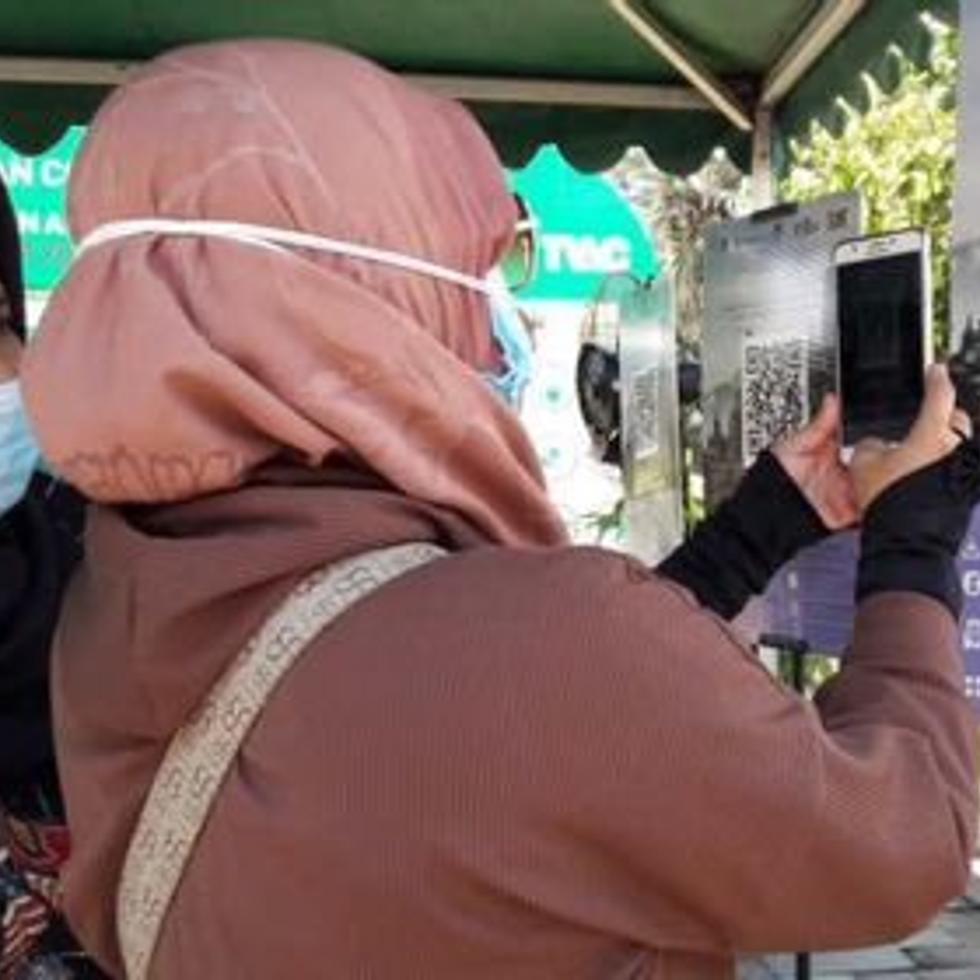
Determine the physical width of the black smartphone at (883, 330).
My estimate is 0.06m.
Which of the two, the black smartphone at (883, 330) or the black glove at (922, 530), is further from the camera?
Looks like the black smartphone.
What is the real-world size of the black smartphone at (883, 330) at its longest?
About 0.14m.
